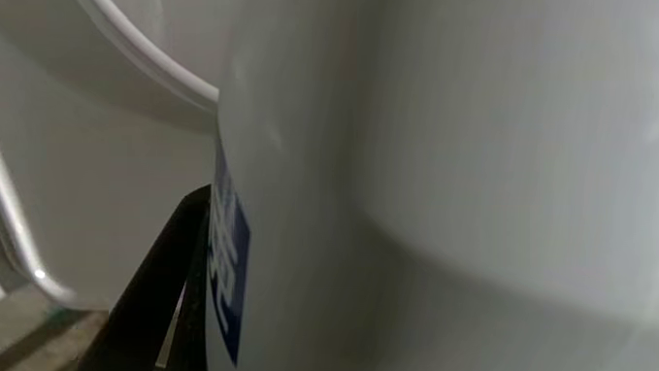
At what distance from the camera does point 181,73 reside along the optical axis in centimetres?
23.9

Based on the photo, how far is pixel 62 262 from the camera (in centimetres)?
31.0

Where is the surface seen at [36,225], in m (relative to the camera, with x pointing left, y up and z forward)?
(0.147, -0.020, 0.304)

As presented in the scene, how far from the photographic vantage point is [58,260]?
1.016ft

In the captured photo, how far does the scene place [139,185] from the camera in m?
0.278

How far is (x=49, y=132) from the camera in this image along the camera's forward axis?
0.281m

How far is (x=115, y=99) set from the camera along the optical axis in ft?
0.869

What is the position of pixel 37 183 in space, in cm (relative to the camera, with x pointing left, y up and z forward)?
(14.1, 0.1, 29.3)

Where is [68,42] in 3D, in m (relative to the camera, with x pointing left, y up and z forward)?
(0.110, 0.059, 0.261)

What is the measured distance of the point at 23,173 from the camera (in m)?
0.293

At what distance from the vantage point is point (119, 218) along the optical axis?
289 millimetres

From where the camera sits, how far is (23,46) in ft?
0.880
